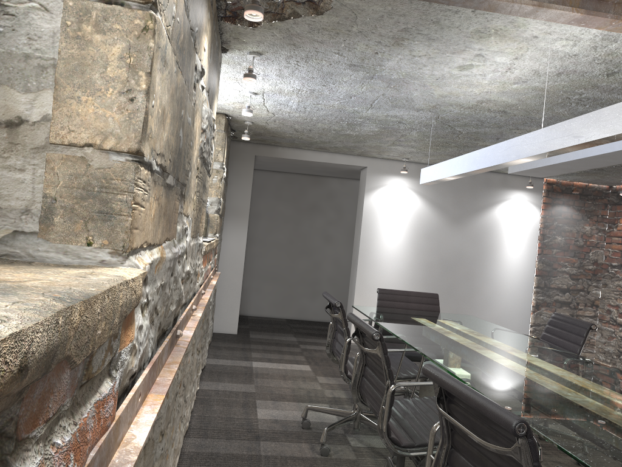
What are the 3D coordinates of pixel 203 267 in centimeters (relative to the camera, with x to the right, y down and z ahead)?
(-60, 19, 304)

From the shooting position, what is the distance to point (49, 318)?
20.2 inches

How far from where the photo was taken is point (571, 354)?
2.72m

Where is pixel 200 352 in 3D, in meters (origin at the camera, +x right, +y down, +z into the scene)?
(-0.74, 0.79, 3.58)

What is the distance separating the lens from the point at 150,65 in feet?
3.26

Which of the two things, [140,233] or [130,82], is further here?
[140,233]

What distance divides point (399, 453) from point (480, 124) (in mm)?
2865

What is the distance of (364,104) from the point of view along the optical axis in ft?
12.7

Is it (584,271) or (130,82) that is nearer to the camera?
(130,82)

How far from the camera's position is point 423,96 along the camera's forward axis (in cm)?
351

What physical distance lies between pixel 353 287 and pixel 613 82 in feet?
12.7

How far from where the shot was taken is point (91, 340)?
672 millimetres

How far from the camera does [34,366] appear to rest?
1.57 ft

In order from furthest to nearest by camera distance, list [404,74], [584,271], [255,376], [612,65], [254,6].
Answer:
[584,271] > [255,376] > [404,74] > [612,65] > [254,6]

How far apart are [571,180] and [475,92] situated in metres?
3.23

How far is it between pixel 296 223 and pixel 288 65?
4.40 m

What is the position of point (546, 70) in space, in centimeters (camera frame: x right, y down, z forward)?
(122, -85, 280)

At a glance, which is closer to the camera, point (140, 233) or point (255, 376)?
point (140, 233)

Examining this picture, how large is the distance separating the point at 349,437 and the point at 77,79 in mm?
2767

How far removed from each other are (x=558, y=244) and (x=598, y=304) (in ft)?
3.13

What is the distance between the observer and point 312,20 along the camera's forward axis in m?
2.47

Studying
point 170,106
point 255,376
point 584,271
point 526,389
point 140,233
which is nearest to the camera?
point 140,233

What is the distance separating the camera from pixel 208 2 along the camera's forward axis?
197 cm
